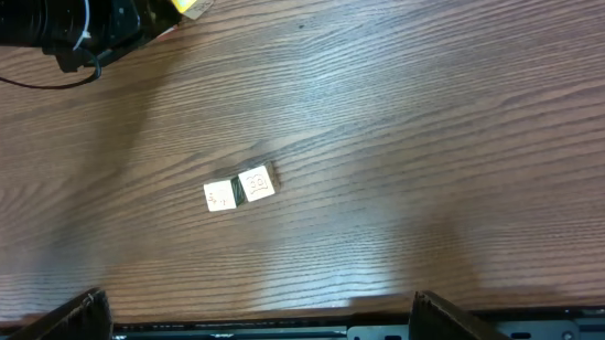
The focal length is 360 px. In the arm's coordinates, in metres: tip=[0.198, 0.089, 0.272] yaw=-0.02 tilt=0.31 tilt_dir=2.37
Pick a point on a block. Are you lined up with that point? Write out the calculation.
Block: pixel (259, 183)
Where the gripper would land: (323, 154)
Offset right in the picture ~ -0.060 m
Offset up in the picture ~ -0.028 m
Picture right, in the arm's axes = (cos(yaw), sin(yaw)) = (cos(-0.02), sin(-0.02)) = (1.000, -0.020)
Picture up, in the arm's axes = (-sin(yaw), cos(yaw)) = (0.020, 1.000)
Move = offset right * picture right + offset up * picture up = -0.060 * (1.000, -0.020) + (-0.028) * (0.020, 1.000) = (-0.061, -0.027) m
Target = tip + move = (0.198, 0.089) + (-0.061, -0.027) = (0.137, 0.062) m
Distance to move = sqrt((-0.061)**2 + (-0.027)**2) = 0.067 m
Lined up (within 0.02 m)? 0.067 >= 0.02, so no
